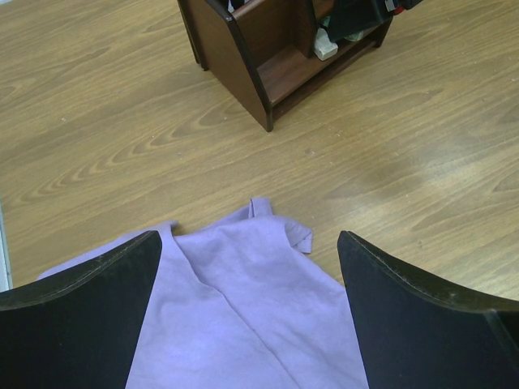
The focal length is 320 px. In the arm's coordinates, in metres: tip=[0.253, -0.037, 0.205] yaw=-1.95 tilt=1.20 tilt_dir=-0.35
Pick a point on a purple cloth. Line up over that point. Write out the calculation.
Purple cloth: pixel (244, 314)
Going straight down, the gripper lands at: (268, 272)
Gap right in the picture ~ -0.025 m
Gap up in the picture ~ -0.038 m
Picture right, in the arm's axes = (cos(yaw), sin(yaw)) = (cos(-1.95), sin(-1.95)) = (-0.370, -0.929)
Picture up, in the arm's axes = (-sin(yaw), cos(yaw)) = (0.929, -0.370)
Move = gap right * picture right + gap up * picture up = -0.025 * (-0.370, -0.929) + (-0.038) * (0.929, -0.370) = (-0.026, 0.037) m
New position = tip + move = (0.253, -0.037) + (-0.026, 0.037) = (0.227, 0.000) m
Distance to move = sqrt((-0.026)**2 + 0.037**2) = 0.045 m
Lined up before the move (within 0.02 m)? 0.045 >= 0.02, so no
